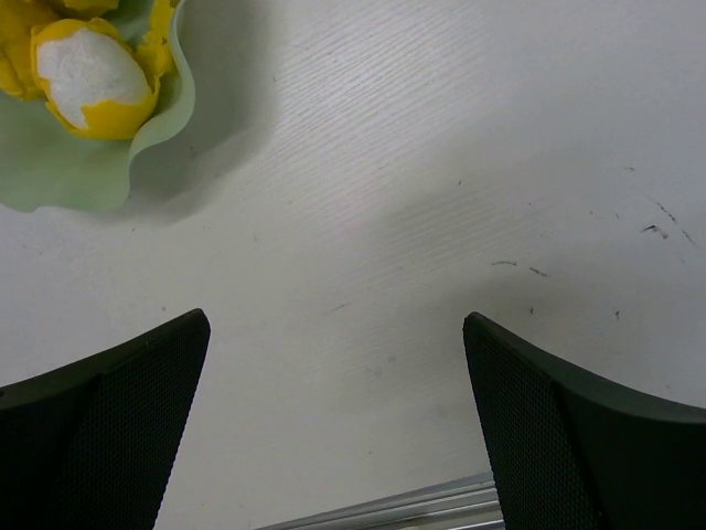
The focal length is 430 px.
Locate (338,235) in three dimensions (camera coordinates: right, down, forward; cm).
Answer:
(-1.0, -2.4, 29.4)

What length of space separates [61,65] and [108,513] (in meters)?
0.25

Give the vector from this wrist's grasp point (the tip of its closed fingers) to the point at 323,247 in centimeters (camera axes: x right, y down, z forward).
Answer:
(-1.4, -3.3, 14.9)

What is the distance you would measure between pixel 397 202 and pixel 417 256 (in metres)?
0.04

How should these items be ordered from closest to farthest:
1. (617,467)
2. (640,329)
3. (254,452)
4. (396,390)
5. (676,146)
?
1. (617,467)
2. (676,146)
3. (640,329)
4. (396,390)
5. (254,452)

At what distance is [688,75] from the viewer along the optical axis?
23.0 centimetres

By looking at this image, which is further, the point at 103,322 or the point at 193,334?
the point at 103,322

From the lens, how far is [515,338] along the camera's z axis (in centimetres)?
11.4

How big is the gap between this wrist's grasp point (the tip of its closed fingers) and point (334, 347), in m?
0.17

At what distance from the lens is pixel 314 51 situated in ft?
0.88

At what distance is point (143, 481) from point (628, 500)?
0.335ft

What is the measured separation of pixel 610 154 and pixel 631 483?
0.23m

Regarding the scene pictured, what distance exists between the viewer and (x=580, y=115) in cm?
24.5

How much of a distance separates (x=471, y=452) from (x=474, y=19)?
11.17 inches

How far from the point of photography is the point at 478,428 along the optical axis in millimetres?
306

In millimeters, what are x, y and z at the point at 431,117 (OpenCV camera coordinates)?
(48, -94, 263)

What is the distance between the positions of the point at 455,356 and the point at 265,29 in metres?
0.25

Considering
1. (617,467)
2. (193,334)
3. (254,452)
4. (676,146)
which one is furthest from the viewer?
(254,452)

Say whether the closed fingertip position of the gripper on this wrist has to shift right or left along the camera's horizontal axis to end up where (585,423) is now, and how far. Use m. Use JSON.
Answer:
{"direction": "right", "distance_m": 0.046}

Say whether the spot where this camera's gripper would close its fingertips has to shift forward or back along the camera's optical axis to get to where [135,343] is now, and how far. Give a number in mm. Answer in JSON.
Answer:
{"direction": "back", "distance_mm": 41}

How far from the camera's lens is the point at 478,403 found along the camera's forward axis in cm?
13.4

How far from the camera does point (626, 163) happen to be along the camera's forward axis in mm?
246

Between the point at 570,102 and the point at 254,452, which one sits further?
the point at 254,452

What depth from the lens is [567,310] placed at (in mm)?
273

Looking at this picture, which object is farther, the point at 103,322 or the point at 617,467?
the point at 103,322

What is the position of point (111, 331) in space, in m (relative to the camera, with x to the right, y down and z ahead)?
(-0.201, 0.050, 0.357)

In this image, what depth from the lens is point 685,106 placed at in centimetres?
23.3
